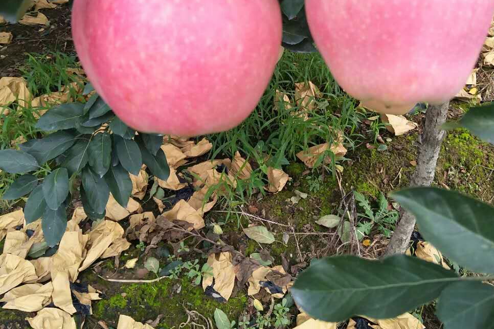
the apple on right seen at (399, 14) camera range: 30.3 centimeters
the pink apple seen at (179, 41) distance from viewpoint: 30.0 centimeters
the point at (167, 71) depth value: 30.6 centimeters
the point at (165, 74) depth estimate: 30.7 centimeters
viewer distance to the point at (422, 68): 31.8 centimeters
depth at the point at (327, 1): 31.6 centimeters
